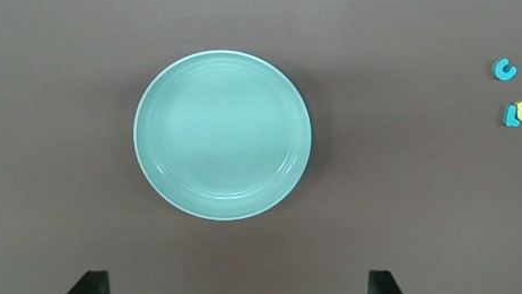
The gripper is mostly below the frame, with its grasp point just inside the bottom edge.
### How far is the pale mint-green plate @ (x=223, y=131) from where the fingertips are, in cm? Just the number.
35

